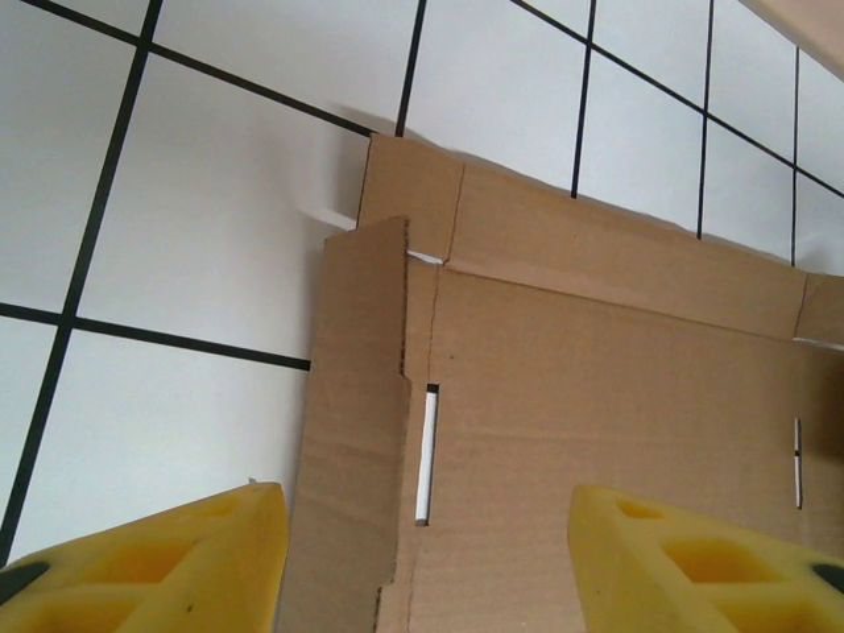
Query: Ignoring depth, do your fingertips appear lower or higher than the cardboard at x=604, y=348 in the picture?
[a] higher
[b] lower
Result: [b] lower
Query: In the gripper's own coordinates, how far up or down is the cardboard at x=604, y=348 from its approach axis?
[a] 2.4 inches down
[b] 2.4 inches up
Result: [a] 2.4 inches down
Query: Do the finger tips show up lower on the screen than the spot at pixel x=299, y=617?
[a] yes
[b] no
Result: [b] no
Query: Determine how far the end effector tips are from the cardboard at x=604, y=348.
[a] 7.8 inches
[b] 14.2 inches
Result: [a] 7.8 inches
